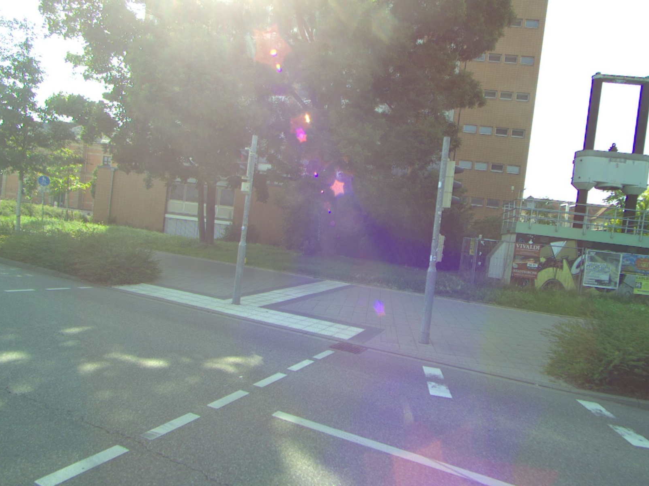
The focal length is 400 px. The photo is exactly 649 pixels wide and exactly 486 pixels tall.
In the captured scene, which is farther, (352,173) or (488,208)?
(488,208)

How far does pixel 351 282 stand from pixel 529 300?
18.8 ft

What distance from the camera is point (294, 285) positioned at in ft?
39.2

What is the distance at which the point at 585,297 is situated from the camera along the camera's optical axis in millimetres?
13033

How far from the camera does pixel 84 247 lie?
1031 cm

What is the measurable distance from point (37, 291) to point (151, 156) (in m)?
12.8

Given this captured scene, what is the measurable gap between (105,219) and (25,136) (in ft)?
76.7

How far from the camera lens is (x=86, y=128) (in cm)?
1963

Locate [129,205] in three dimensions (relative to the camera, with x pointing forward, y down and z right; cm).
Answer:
(3337, -291, -1581)

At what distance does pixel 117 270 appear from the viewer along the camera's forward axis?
966 centimetres

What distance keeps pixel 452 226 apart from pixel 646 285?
1049 centimetres

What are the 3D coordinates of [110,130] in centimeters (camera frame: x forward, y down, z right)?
(2027, -530, -1045)

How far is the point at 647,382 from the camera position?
16.9 ft

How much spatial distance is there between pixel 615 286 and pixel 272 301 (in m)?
11.8

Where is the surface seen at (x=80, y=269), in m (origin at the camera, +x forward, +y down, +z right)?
(9.50, 0.58, -5.62)

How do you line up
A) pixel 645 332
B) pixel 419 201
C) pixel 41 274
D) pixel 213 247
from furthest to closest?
pixel 213 247, pixel 419 201, pixel 41 274, pixel 645 332

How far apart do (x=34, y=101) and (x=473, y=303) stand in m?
14.7

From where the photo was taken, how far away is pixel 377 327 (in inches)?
304

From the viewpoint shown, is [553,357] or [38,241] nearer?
[553,357]

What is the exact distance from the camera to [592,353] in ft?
17.8

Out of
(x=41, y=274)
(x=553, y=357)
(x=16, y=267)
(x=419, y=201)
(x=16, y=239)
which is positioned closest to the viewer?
(x=553, y=357)

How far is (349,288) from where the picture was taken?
40.8ft

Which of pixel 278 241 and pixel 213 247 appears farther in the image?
pixel 278 241
